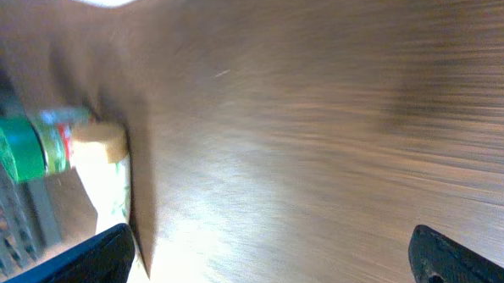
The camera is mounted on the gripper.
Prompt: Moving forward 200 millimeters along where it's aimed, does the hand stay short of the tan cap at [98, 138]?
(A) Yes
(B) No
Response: B

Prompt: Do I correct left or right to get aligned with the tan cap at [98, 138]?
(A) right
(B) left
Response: B

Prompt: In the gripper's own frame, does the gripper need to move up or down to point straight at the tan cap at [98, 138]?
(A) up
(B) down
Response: B

